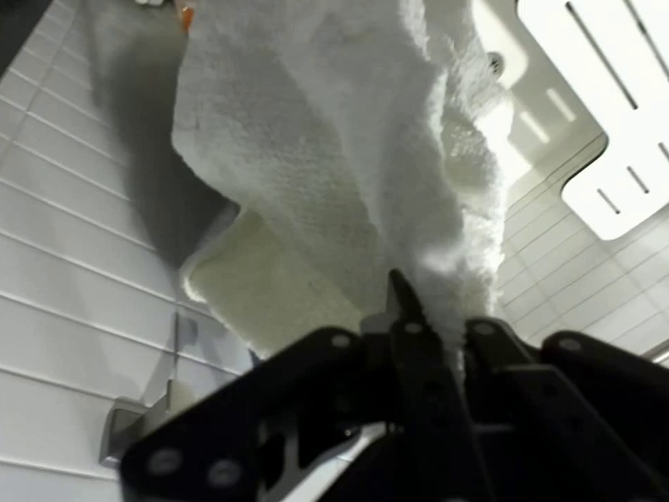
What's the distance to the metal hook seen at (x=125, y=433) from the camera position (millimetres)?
Approx. 437 mm.
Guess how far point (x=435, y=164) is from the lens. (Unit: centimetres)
Approx. 14.1 cm.
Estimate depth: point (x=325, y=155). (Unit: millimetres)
Approx. 166 mm.
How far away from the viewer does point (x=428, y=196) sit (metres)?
Approx. 0.141 m.
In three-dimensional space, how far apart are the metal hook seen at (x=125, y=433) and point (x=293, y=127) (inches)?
Approx. 14.6 in.
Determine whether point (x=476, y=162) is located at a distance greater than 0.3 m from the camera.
No.
